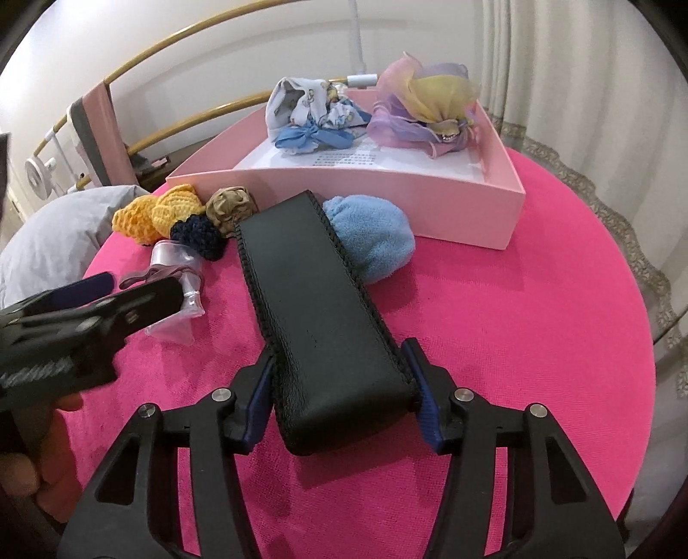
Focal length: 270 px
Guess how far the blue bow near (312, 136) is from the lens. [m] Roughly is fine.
0.23
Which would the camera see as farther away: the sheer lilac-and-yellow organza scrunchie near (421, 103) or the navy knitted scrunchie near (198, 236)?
sheer lilac-and-yellow organza scrunchie
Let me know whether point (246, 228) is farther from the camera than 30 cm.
No.
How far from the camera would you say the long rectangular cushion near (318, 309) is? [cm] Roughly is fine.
10
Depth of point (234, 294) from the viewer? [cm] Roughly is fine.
16
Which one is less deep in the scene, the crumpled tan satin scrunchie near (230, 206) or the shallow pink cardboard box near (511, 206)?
shallow pink cardboard box
